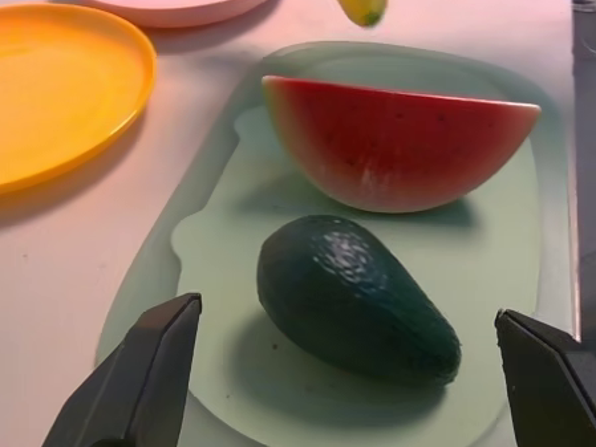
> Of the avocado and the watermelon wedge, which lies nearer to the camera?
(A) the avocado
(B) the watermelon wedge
(A) the avocado
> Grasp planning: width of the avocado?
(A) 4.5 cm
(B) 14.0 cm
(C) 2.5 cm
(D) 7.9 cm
(A) 4.5 cm
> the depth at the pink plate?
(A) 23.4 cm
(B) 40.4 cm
(B) 40.4 cm
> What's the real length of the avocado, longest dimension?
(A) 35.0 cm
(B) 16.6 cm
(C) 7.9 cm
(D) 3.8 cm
(C) 7.9 cm
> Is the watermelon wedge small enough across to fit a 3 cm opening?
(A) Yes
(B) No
(B) No
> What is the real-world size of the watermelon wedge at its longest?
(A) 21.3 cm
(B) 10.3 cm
(B) 10.3 cm
